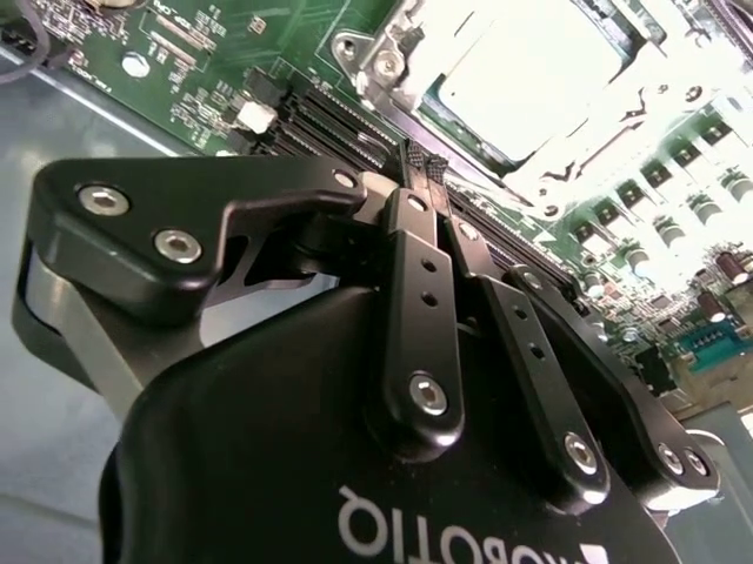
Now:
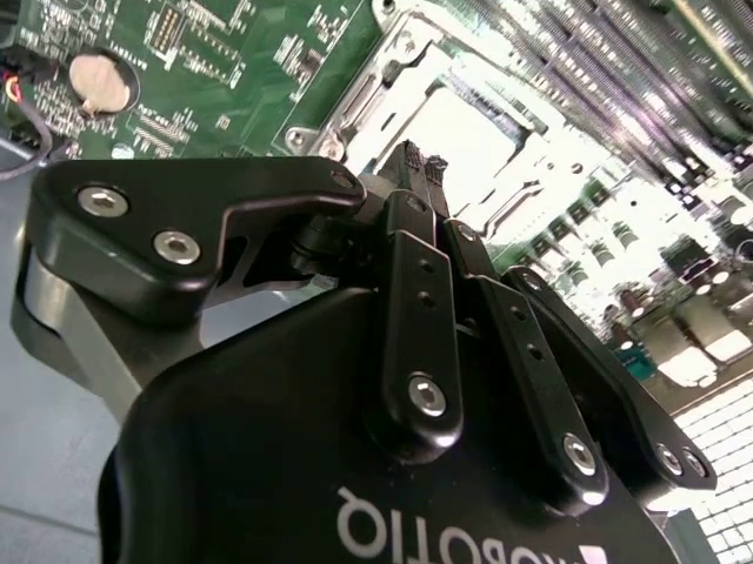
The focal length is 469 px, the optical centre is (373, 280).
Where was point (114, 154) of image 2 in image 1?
[126, 66]
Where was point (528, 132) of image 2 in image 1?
[642, 41]
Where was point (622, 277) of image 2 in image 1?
[723, 237]
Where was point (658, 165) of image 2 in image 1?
out of view
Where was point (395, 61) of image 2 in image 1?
out of view
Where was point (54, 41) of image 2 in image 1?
out of view
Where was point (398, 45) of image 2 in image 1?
out of view
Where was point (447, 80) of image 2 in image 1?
out of view
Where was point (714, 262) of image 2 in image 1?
out of view
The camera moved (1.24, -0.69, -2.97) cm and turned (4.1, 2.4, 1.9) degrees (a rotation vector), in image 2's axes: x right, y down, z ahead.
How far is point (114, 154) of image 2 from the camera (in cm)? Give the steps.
Match in image 1: (126, 66)
Lens distortion: small
Corrected for the turn = (126, 66) rotated by (-4.1, -2.4, -1.9) degrees = (102, 109)
Disparity in y = 109 - 154 = -45 px
Pixels from centre = 109 - 280 = -171 px
Depth = (focal length * move down - pixels from centre * move ahead) / disparity = (469 * (-0.69) - (-171) * (-2.97)) / (-45) = (-323.61 - 507.87) / (-45) = -831.48 / (-45) = 18.5 cm
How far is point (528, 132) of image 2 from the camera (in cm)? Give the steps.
Match in image 1: (642, 41)
Lens distortion: small
Corrected for the turn = (642, 41) rotated by (-4.1, -2.4, -1.9) degrees = (601, 79)
Disparity in x = 601 - 528 = 73 px
Pixels from centre = 601 - 373 = 228 px
Depth = (focal length * move right - pixels from centre * move ahead) / disparity = (469 * 1.24 - 228 * (-2.97)) / 73 = (581.56 - (-677.16)) / 73 = 1258.72 / 73 = 17.2 cm
